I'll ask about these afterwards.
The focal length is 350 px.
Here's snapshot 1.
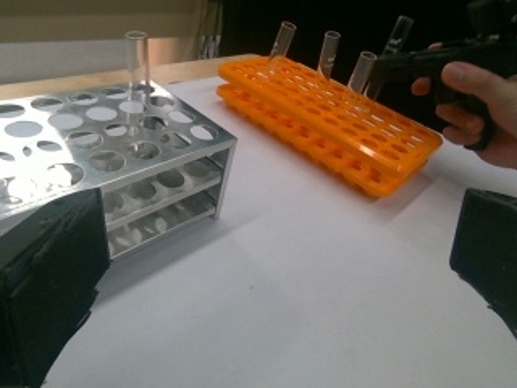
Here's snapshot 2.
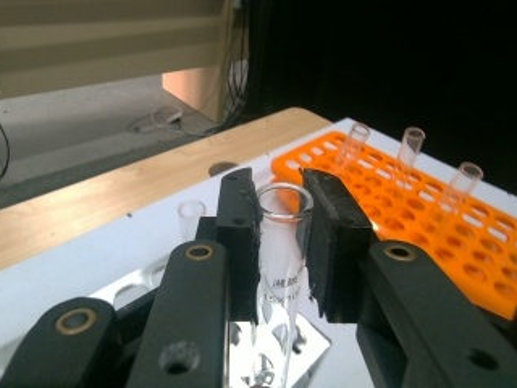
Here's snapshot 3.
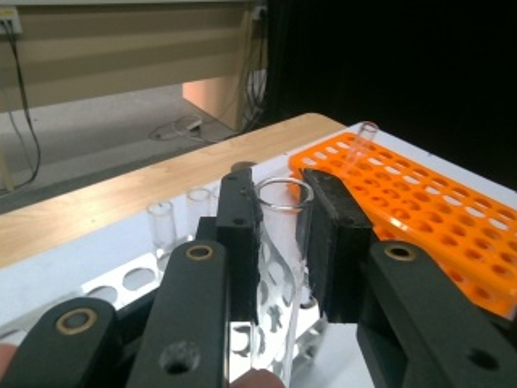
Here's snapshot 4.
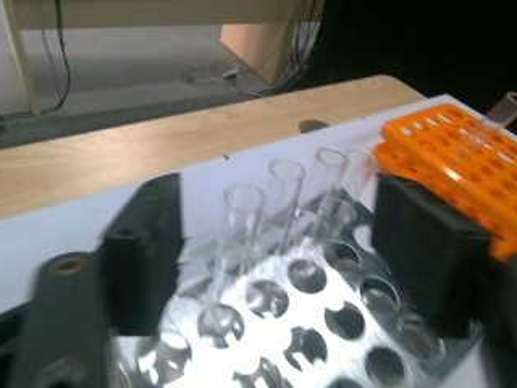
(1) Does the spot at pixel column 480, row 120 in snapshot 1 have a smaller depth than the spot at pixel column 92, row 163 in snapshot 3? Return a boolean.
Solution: True
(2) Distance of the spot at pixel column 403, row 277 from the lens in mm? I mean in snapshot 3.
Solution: 67
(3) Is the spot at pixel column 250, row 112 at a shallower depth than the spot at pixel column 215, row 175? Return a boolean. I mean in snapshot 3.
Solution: False
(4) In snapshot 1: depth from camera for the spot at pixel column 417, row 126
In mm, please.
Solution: 397
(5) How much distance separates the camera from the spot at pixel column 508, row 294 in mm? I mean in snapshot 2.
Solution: 265
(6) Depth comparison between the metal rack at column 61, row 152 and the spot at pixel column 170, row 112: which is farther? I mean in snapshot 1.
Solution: spot at pixel column 170, row 112
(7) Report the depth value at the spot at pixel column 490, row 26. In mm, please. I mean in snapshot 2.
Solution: 909
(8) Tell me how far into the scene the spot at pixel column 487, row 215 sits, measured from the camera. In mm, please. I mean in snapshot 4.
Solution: 283
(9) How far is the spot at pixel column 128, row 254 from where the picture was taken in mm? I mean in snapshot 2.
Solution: 297
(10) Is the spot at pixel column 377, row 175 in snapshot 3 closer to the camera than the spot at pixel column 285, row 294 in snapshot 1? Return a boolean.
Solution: False
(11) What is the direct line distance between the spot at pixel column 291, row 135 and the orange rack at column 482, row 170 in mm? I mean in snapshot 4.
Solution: 191
